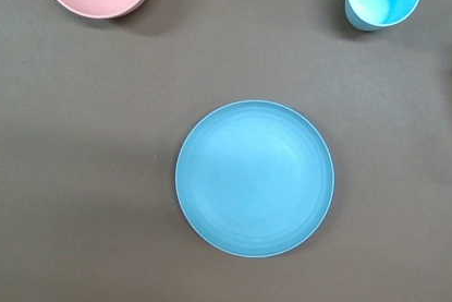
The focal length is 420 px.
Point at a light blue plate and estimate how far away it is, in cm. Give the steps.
Location: (256, 178)
Edges: (174, 178), (334, 178)
Span in the image = 334 − 174 = 160 px
True span ≈ 20.3 cm
Depth = focal length × true span / span in the image = 420 × 20.3 / 160 = 53.3 cm
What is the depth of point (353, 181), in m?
0.55
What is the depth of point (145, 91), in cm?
53.4
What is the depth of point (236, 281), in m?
0.58
